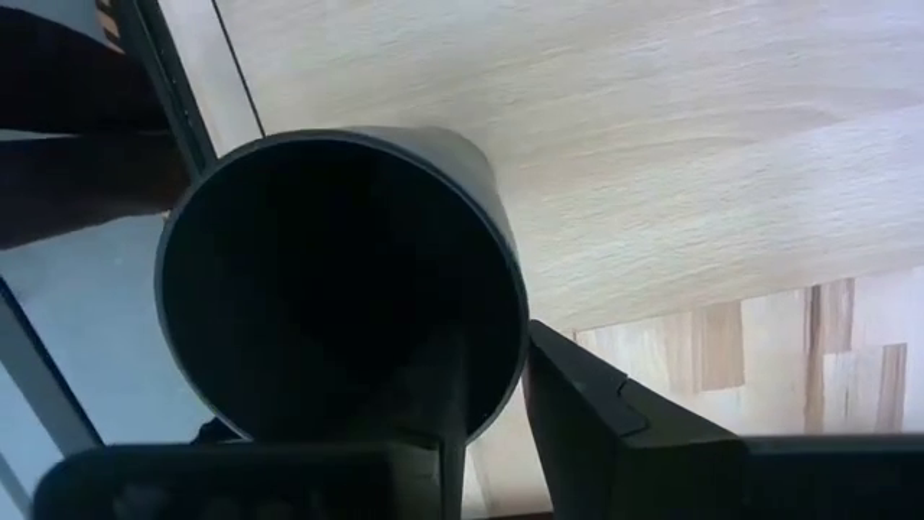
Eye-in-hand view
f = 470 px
The off-center distance of the black cup from the gripper centerline is 4.8 cm left.
The axial distance from the jaws to the black cup is 5.6 cm.
